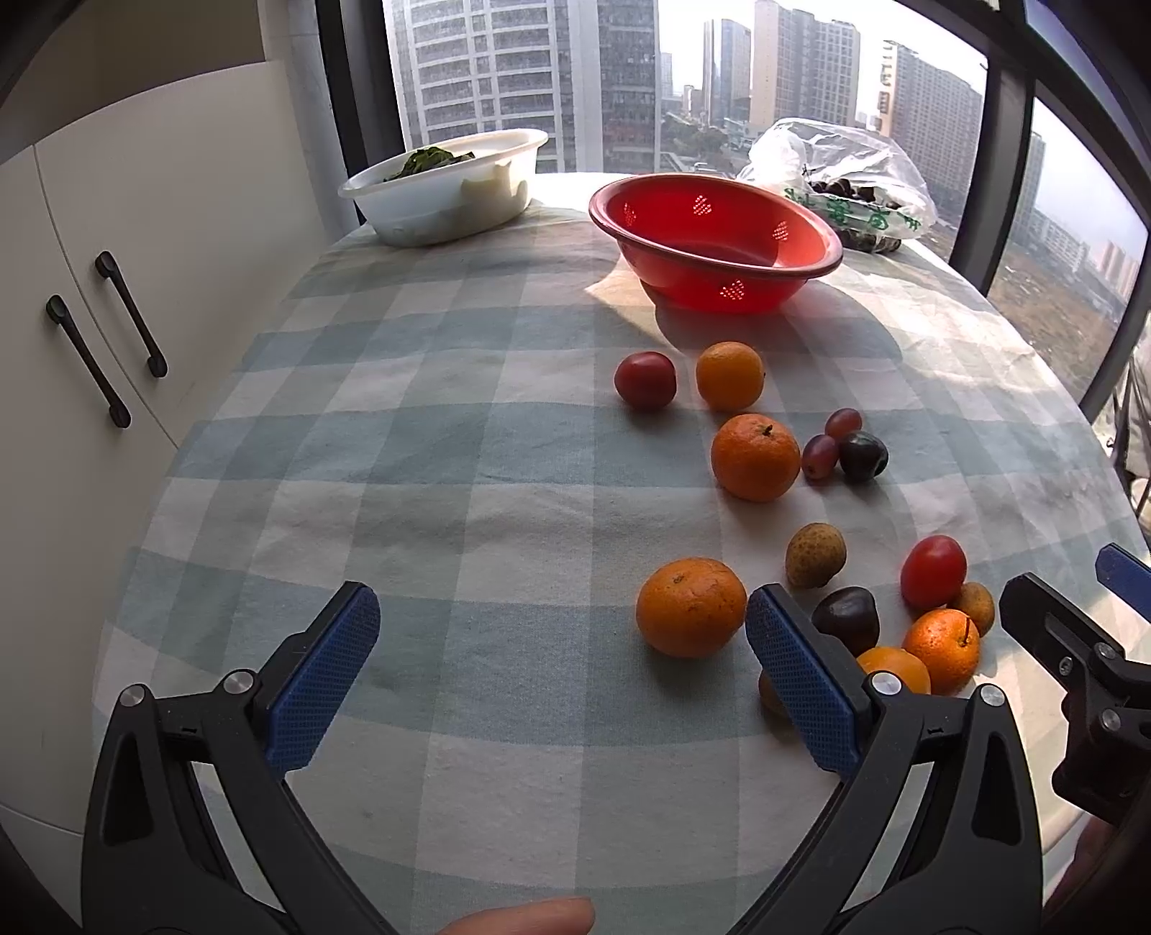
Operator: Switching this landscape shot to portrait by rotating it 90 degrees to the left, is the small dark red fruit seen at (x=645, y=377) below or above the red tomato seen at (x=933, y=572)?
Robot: Below.
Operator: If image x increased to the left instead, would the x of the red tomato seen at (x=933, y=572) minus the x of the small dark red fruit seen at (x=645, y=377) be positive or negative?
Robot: Negative.
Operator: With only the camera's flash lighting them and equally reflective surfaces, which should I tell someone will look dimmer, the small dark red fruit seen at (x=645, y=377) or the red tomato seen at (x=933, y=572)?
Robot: The small dark red fruit.
